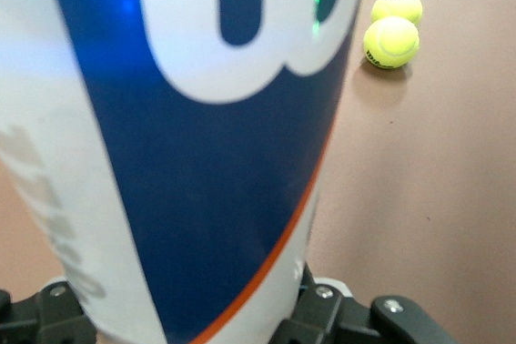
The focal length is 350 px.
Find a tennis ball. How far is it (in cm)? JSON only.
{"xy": [391, 38], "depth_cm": 44.0}
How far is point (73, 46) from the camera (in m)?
0.040
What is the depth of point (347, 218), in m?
0.322
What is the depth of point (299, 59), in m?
0.051
